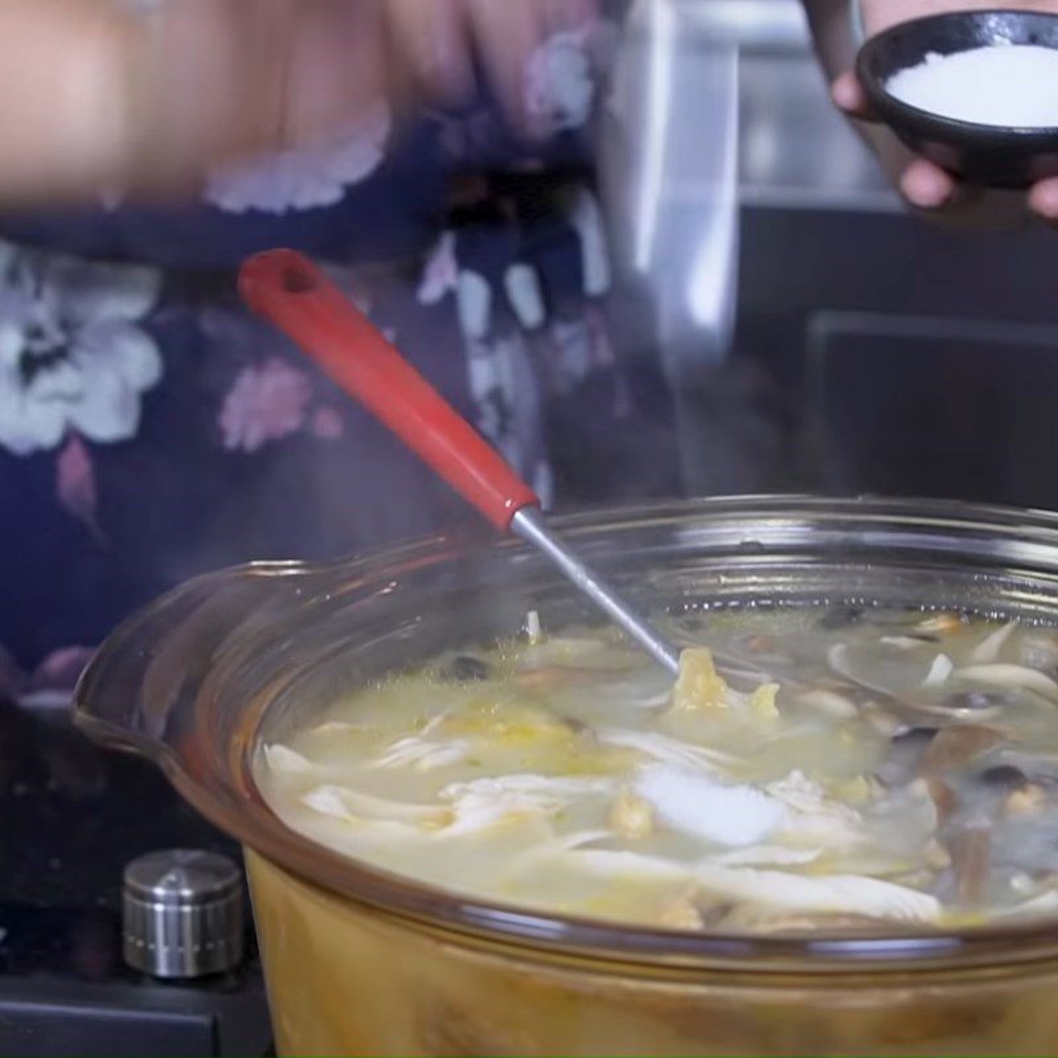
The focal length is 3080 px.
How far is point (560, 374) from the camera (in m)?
1.142
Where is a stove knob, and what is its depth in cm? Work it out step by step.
Pixel: (183, 914)
Edge pixels: (177, 849), (187, 976)
Size in the image = sqrt((187 - 177)**2 + (976 - 849)**2) = 127 px
Real size ~ 3.4 cm
Distance from the camera = focal length * real size / size in the image = 3080 * 3.4 / 127 = 82.5 cm
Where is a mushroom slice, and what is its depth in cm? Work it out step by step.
Pixel: (956, 747)
Edge pixels: (917, 770), (996, 729)
Size in the image = sqrt((996 - 917)**2 + (770 - 729)**2) = 89 px
Real size ~ 2.5 cm
Distance from the camera = focal length * real size / size in the image = 3080 * 2.5 / 89 = 86.5 cm
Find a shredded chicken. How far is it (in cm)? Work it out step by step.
Pixel: (819, 894)
Edge pixels: (697, 878), (938, 907)
Size in the image = sqrt((938 - 697)**2 + (907 - 878)**2) = 243 px
Real size ~ 5.8 cm
Distance from the camera = focal length * real size / size in the image = 3080 * 5.8 / 243 = 73.5 cm
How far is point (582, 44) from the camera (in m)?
1.120
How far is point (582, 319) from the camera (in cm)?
114.6
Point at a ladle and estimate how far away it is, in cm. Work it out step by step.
Pixel: (418, 417)
Edge pixels: (251, 258), (676, 667)
Size in the image = sqrt((676 - 251)**2 + (667 - 258)**2) = 590 px
Real size ~ 16.8 cm
Distance from the camera = focal length * real size / size in the image = 3080 * 16.8 / 590 = 87.7 cm
